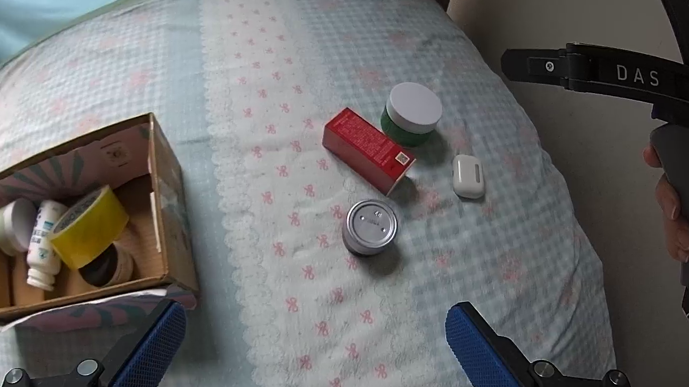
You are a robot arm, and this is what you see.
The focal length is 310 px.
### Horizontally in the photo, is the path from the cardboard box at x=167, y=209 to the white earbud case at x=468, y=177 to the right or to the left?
right

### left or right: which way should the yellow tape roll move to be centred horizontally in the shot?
right

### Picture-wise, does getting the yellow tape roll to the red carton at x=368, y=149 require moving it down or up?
up

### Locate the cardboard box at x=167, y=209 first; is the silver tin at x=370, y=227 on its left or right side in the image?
right

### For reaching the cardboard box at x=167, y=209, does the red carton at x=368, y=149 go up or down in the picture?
down

